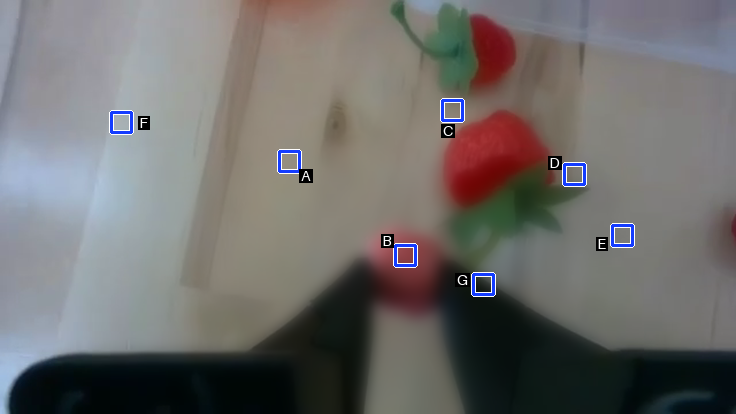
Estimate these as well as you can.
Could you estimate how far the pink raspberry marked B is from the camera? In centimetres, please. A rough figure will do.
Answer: Estimated at 10 cm.
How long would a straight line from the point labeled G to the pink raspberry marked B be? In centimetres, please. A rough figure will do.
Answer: approx 2 cm
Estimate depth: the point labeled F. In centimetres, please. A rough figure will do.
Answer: Maybe 15 cm.
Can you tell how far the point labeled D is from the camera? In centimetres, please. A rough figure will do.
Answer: The depth is 13 cm.
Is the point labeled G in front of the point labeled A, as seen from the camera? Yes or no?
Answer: yes
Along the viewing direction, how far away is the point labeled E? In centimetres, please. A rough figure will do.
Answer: The depth is 12 cm.
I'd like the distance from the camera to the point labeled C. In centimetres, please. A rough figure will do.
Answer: It's 13 cm away.
